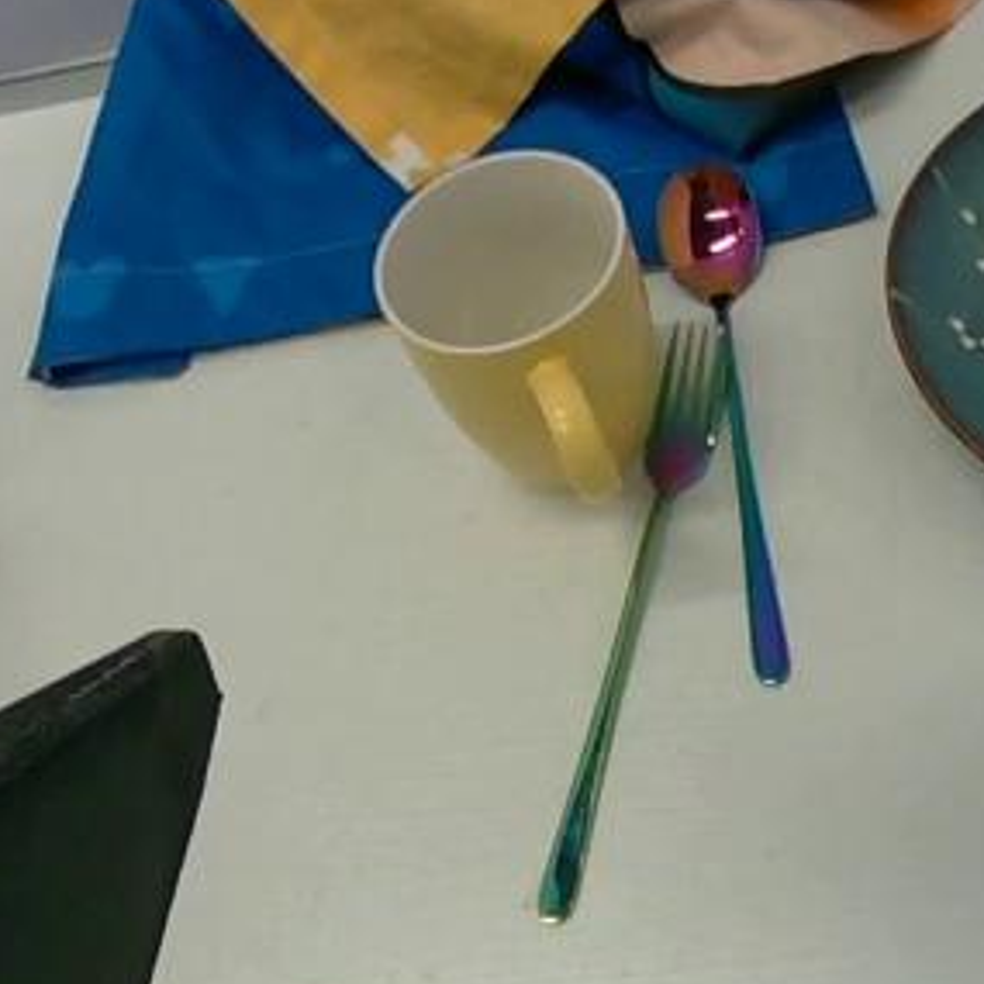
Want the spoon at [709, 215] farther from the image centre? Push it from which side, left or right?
Left.

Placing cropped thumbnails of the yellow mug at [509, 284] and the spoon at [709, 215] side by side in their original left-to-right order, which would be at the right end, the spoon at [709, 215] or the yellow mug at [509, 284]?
The spoon.

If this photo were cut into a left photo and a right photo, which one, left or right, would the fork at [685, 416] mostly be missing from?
Left.

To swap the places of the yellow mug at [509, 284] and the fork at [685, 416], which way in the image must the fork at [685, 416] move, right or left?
Left.

